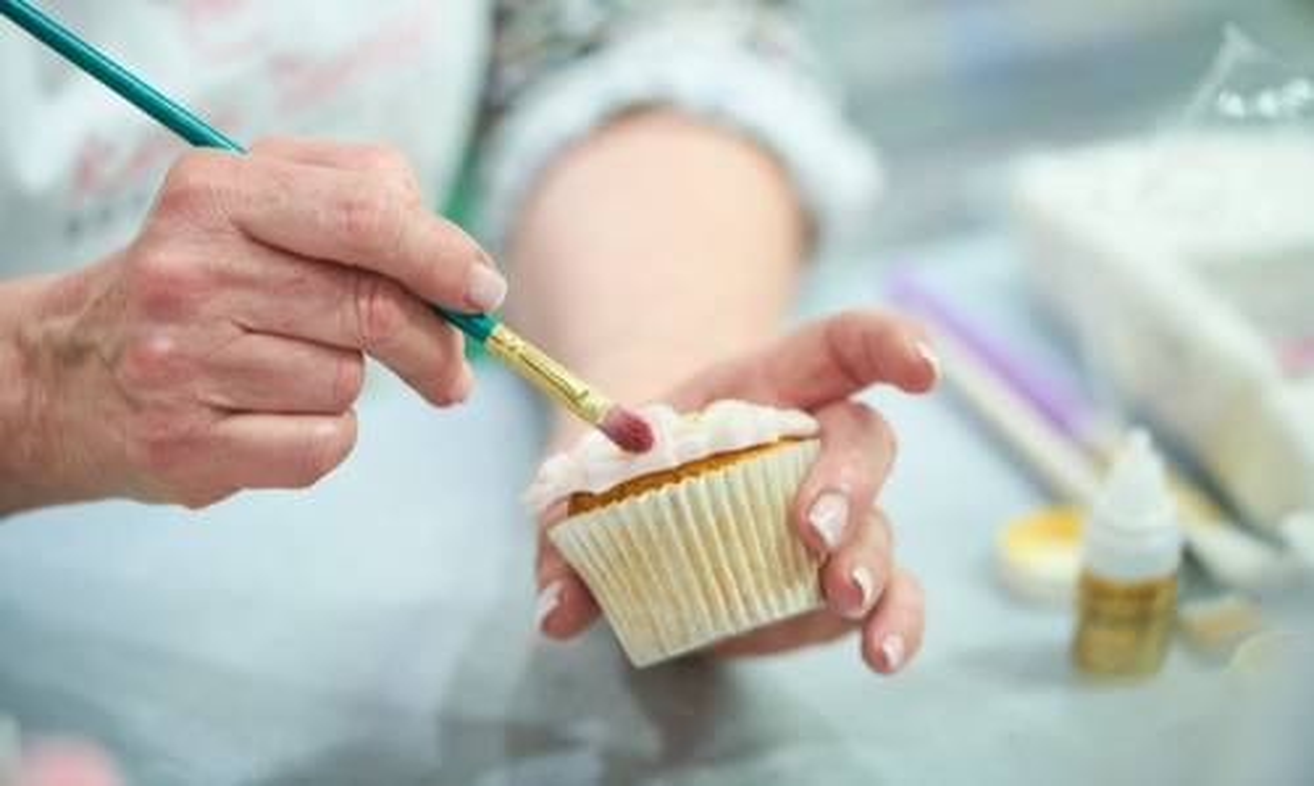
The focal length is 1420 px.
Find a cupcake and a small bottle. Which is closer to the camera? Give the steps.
Cupcake: pixel (689, 527), depth ≈ 36.9 cm
Small bottle: pixel (1128, 569), depth ≈ 41.8 cm
Compare the depths: 36.9 < 41.8
Closer: cupcake
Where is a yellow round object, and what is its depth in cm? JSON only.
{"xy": [1042, 553], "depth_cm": 47.8}
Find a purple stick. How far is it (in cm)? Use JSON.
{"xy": [997, 358], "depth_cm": 58.0}
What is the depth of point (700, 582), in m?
0.376
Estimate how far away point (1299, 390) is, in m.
0.452
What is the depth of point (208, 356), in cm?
34.6
